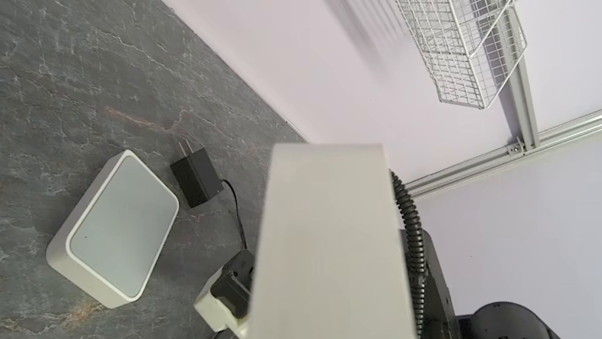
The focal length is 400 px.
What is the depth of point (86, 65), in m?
0.366
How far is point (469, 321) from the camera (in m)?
0.296
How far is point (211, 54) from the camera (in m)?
0.572
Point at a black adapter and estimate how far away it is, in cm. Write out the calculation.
Pixel: (197, 178)
Opposite edges: (186, 154), (208, 200)
Apparent size = sqrt((208 - 186)**2 + (200 - 154)**2) = 51 px
Real size ~ 5.0 cm
Depth = focal length * real size / apparent size = 400 * 5.0 / 51 = 39.2 cm
